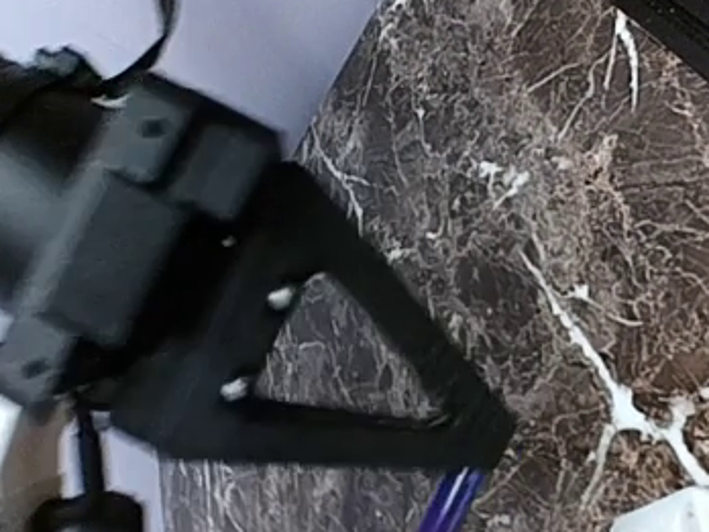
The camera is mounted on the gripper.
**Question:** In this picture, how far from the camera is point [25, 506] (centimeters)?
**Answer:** about 14.0 cm

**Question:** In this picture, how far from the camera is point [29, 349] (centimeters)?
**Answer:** about 11.1 cm

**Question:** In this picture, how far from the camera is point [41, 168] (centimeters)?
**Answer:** about 13.4 cm

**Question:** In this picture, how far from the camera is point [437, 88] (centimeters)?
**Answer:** about 43.3 cm

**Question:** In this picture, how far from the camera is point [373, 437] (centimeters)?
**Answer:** about 14.8 cm

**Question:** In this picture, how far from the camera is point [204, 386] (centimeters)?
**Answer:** about 13.7 cm

